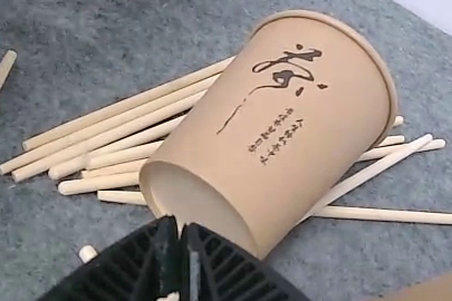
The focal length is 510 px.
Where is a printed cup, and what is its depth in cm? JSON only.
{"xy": [280, 127], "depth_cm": 16.9}
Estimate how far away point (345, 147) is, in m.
0.184
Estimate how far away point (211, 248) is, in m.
0.117
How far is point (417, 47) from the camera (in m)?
0.334
